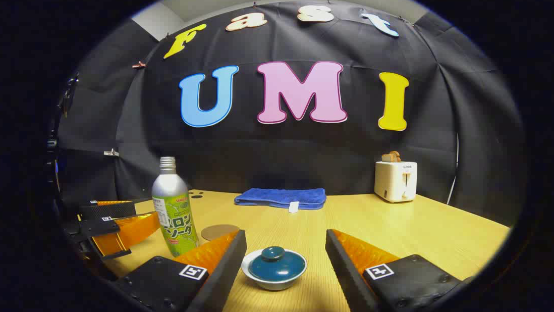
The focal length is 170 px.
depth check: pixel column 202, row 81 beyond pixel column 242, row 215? yes
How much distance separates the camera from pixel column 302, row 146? 703 mm
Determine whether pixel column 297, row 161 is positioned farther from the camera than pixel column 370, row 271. yes
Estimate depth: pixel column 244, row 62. 642 mm
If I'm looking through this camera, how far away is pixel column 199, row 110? 698 mm
